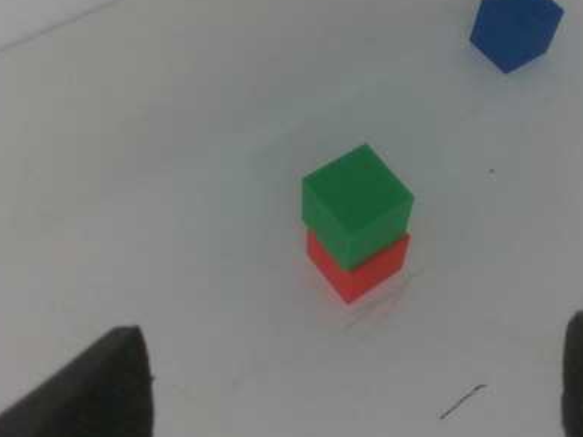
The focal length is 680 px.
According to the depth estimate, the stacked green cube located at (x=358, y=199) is 40.4cm from the camera.
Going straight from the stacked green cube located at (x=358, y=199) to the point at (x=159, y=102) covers 27.7cm.
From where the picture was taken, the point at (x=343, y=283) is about 46.0cm away.
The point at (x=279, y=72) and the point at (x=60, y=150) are 20.4cm apart.
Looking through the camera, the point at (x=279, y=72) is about 63.5cm away.
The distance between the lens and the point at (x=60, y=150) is 57.9cm.
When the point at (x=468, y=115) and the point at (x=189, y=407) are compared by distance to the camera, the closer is the point at (x=189, y=407).
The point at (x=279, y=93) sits 62.0cm from the camera.
